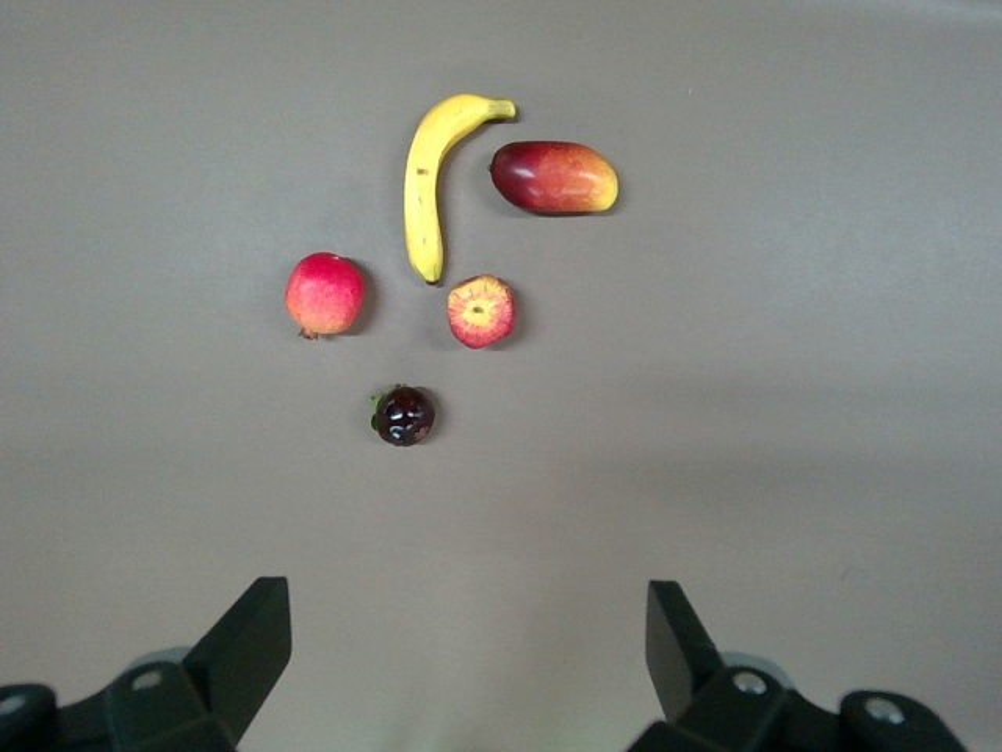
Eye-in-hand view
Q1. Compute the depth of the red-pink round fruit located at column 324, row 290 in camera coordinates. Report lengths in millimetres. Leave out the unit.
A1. 570

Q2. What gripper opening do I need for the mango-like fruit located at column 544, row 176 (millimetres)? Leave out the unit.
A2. 64

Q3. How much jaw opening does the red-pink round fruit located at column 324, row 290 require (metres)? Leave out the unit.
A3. 0.076

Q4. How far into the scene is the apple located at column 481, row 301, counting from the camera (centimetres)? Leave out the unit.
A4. 56.7

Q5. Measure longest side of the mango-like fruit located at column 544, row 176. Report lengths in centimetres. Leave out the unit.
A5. 11.7

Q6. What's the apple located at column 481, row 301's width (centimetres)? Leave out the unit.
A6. 6.2

